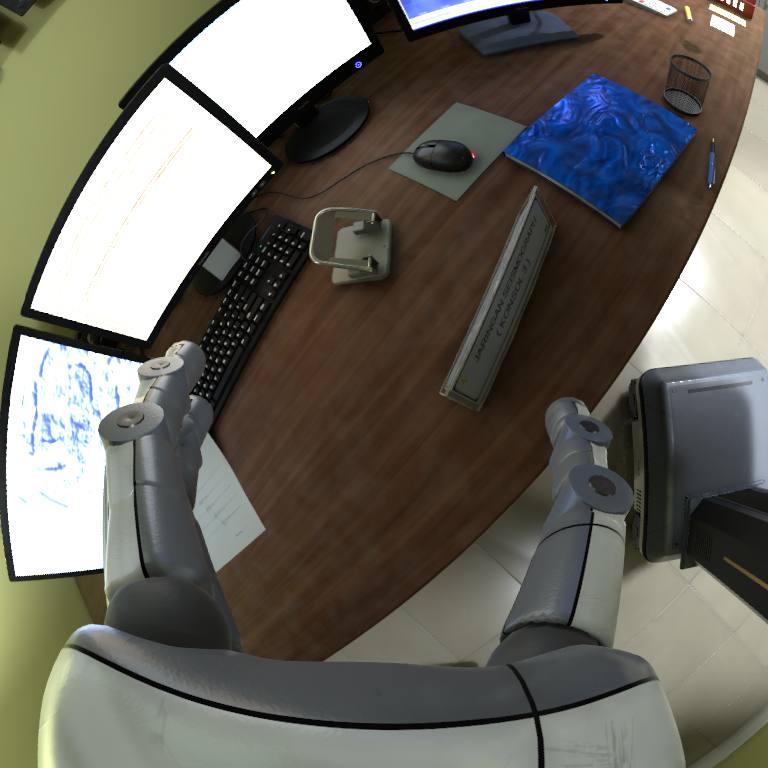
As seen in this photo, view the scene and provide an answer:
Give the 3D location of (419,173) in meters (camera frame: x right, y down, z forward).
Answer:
(0.060, -0.358, 0.524)

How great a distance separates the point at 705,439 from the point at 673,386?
6.94 inches

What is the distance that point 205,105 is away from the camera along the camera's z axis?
1.173ft

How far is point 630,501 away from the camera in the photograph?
7.0 centimetres

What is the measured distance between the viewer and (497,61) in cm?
49.8

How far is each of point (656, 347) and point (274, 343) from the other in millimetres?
1172

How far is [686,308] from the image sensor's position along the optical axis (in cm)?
90.3

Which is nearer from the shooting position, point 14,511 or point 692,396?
point 14,511

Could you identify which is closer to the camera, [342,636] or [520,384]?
[520,384]

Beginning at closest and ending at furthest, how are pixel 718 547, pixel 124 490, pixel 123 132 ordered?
pixel 124 490 → pixel 123 132 → pixel 718 547

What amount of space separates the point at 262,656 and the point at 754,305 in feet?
6.061

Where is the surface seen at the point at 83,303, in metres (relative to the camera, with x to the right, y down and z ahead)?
(-0.516, -0.138, 0.440)

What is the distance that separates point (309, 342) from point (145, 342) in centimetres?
35.9

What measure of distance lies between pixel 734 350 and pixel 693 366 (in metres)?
0.377

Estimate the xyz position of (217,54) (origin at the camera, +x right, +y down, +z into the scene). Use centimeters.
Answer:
(-28.5, -56.4, 36.5)

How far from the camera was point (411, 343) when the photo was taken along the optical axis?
1.611 ft

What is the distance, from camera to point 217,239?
55.6 centimetres

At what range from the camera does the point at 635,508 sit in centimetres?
84.8

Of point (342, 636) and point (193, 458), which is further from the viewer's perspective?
point (342, 636)

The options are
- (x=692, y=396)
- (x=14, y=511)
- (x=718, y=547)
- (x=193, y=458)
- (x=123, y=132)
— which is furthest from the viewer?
(x=692, y=396)

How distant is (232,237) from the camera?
667 mm

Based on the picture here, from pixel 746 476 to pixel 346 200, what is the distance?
1212mm

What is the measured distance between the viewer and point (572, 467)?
0.088 m
